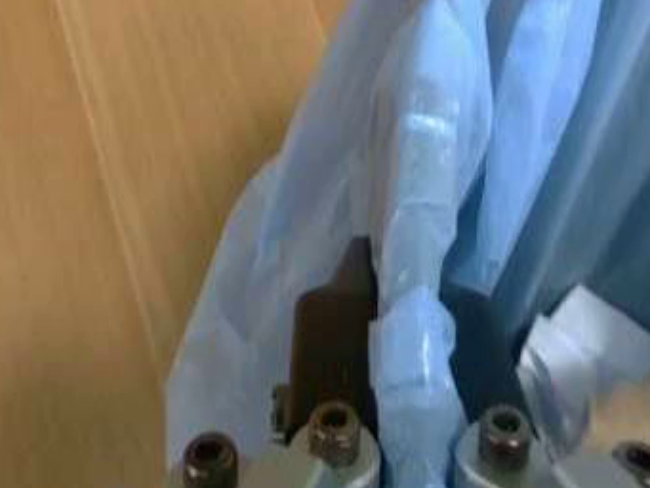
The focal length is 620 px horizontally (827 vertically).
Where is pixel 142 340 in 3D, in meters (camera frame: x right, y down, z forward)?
(-0.097, 0.039, 0.330)

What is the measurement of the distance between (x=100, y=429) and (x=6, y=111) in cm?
14.6

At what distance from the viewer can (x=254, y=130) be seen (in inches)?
14.66

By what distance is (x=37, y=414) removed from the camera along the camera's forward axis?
31.2cm

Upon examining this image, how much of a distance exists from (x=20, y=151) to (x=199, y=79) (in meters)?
0.104

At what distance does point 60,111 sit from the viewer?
0.356 m

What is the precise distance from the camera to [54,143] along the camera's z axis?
1.148 feet

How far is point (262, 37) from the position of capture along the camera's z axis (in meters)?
0.390

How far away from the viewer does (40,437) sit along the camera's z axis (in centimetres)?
30.9

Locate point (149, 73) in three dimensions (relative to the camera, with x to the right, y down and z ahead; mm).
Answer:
(-104, -75, 371)

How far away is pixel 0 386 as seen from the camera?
31.2 centimetres

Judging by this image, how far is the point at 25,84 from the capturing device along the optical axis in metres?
0.356

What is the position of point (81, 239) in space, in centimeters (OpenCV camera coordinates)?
(-13.3, -0.2, 33.8)

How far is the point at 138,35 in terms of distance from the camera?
37.6 centimetres

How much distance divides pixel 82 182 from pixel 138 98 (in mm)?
49

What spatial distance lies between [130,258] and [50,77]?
0.095 m
